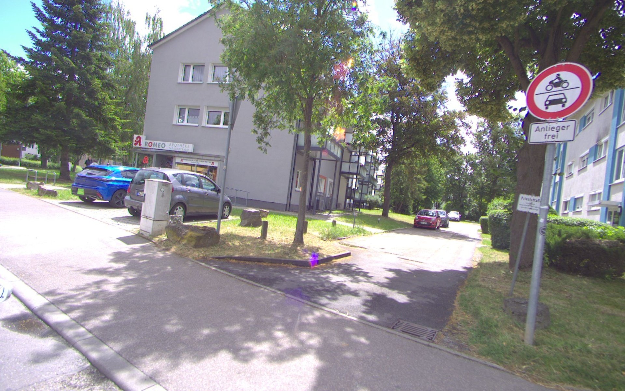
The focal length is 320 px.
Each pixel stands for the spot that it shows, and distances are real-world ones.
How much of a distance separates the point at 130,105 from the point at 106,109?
10733mm

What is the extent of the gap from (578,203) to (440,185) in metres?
41.9

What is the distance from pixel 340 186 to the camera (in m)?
35.0

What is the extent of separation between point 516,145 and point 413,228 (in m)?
16.2

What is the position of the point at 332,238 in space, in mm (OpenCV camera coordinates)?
(663, 1172, 11301)

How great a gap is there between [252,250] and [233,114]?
9.67ft

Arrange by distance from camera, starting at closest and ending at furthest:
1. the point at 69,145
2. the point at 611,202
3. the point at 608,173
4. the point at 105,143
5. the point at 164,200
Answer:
the point at 164,200 < the point at 611,202 < the point at 608,173 < the point at 69,145 < the point at 105,143

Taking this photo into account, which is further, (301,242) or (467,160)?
(467,160)

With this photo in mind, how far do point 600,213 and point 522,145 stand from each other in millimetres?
12699

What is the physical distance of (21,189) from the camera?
13082 millimetres

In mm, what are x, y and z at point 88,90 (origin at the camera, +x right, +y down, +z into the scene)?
(-14467, -6994, 20590)

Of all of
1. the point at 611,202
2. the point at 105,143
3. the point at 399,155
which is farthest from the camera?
the point at 399,155

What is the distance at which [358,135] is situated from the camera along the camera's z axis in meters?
9.05

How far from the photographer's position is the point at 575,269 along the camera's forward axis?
8.71m

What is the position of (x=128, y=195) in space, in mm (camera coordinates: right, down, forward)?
(-5666, -248, 9787)

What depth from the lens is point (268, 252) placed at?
22.7ft

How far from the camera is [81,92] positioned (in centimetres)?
2063

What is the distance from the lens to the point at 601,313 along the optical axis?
5.44 m

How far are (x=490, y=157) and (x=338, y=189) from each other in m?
39.7

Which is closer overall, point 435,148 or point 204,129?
point 204,129

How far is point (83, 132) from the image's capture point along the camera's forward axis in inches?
813

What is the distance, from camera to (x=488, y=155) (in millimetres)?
60776

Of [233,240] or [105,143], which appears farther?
[105,143]
